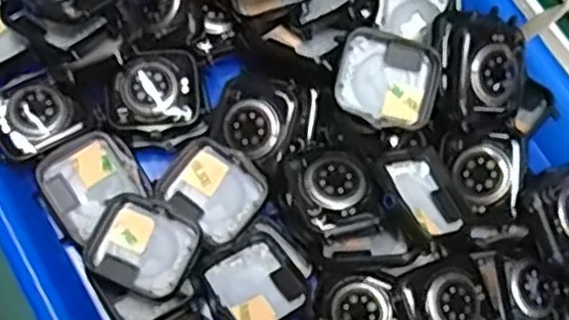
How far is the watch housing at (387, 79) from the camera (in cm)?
31.5
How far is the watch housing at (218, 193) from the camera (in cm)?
31.9
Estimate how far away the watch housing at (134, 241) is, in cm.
30.8
